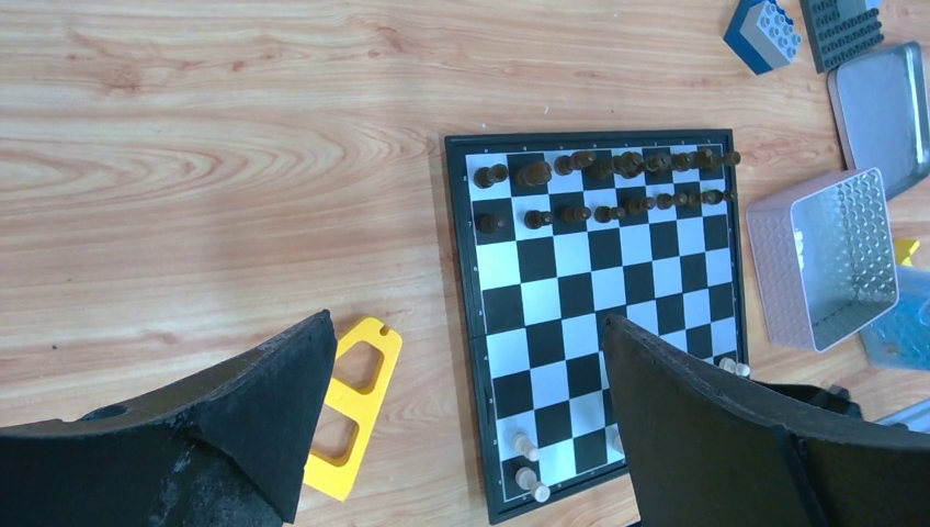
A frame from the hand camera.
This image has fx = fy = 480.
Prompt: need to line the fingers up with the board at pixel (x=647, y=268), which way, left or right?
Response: right

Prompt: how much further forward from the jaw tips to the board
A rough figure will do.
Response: 200 mm

